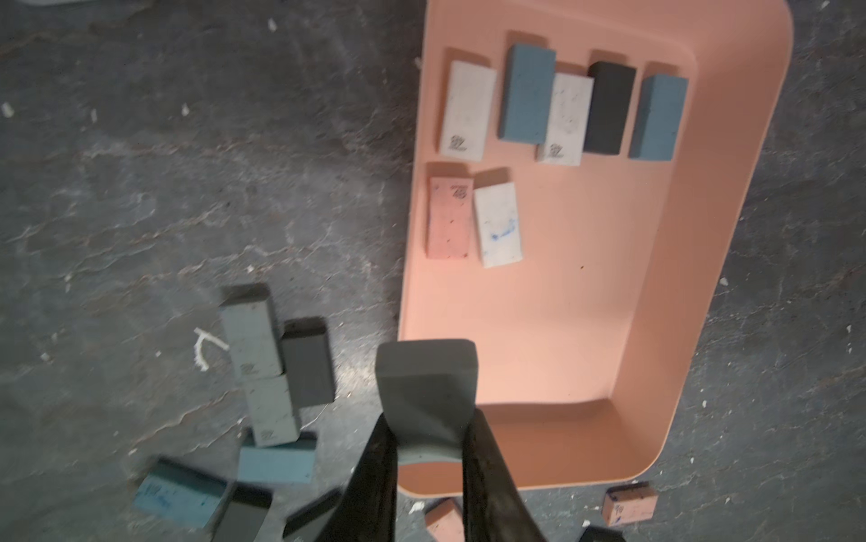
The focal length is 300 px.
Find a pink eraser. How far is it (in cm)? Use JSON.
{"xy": [449, 226], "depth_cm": 17.3}
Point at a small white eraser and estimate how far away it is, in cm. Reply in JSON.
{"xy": [470, 80], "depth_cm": 15.6}
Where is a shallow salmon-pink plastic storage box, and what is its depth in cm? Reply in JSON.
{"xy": [582, 322], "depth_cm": 21.2}
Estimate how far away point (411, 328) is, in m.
0.190
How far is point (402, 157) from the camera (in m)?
0.169
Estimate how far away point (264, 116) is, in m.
0.152
